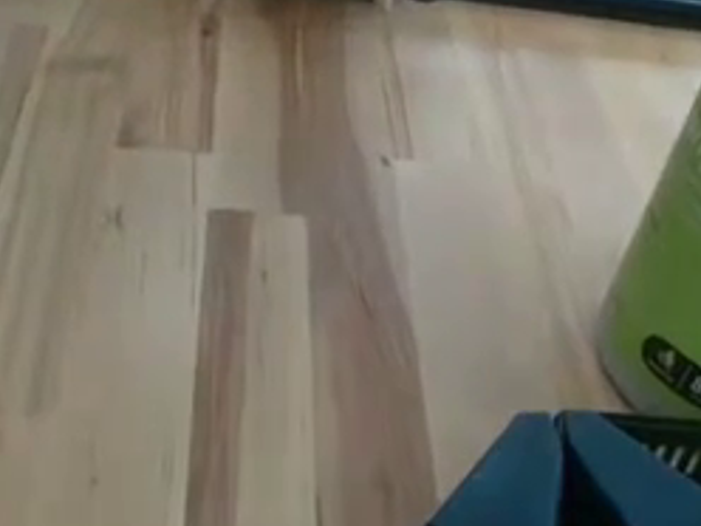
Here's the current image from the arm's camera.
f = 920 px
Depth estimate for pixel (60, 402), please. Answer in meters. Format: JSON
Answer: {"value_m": 0.345}
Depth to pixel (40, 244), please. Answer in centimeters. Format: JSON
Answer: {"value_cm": 39.8}
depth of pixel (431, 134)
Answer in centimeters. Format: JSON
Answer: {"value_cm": 49.1}
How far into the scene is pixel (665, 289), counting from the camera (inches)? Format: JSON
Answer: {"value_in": 13.1}
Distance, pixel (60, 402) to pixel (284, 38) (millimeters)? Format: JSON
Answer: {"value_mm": 269}
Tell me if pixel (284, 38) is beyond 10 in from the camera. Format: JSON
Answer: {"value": true}
